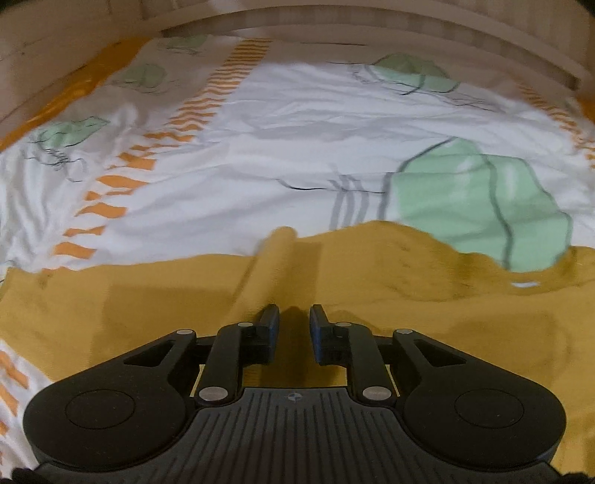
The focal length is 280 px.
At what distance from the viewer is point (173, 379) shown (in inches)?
2.63

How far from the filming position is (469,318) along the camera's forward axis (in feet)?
0.511

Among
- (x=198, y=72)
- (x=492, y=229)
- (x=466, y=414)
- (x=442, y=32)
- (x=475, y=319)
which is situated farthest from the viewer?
(x=442, y=32)

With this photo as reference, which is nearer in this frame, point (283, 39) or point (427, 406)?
point (427, 406)

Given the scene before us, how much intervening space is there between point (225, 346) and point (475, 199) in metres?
0.272

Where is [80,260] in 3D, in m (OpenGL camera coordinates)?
(-0.214, -0.012, -0.215)

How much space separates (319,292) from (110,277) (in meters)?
0.167

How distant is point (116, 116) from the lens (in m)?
0.389

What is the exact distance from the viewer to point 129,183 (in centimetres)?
28.0

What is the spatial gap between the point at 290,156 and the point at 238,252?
139mm

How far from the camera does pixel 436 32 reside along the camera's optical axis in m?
0.636

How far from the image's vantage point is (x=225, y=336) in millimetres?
92

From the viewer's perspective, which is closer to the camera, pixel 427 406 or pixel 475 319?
pixel 427 406

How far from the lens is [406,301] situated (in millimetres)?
171

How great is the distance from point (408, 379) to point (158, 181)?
30.2 cm

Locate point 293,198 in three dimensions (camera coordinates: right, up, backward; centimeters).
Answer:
(-0.1, 4.4, -24.6)

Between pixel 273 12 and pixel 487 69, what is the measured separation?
0.724 m

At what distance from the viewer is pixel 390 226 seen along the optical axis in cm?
21.6

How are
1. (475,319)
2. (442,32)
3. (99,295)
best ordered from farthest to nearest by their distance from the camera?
1. (442,32)
2. (99,295)
3. (475,319)

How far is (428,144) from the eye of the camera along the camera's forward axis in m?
0.292

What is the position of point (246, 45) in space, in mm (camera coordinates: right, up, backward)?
(-137, 577, -628)

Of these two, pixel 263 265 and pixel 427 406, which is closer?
pixel 427 406

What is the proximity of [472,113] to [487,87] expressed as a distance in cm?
30.3
